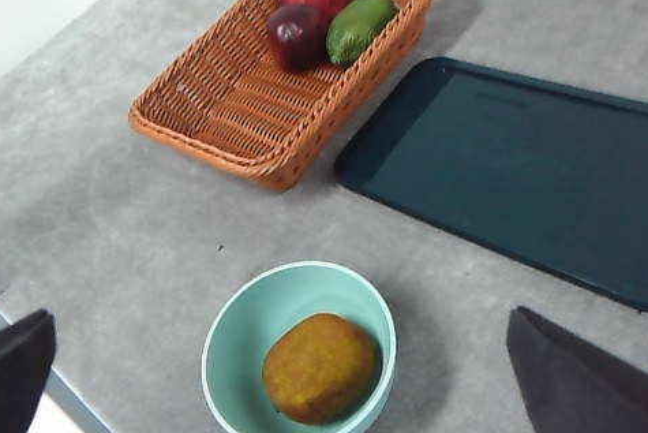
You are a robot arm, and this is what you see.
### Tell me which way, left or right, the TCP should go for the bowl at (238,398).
Left

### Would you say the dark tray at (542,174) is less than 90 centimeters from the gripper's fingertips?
Yes

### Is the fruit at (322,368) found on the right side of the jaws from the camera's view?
Yes

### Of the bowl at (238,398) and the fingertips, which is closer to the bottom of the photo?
The bowl at (238,398)

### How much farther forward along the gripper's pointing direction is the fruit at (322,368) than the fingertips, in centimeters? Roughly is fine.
About 19 centimeters

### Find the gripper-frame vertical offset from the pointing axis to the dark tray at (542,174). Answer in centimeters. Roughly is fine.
Down: 9 centimeters

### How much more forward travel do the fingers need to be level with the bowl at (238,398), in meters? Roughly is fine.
About 0.20 meters

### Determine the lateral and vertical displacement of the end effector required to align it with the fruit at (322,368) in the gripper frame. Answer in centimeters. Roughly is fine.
Right: 2 centimeters / down: 16 centimeters

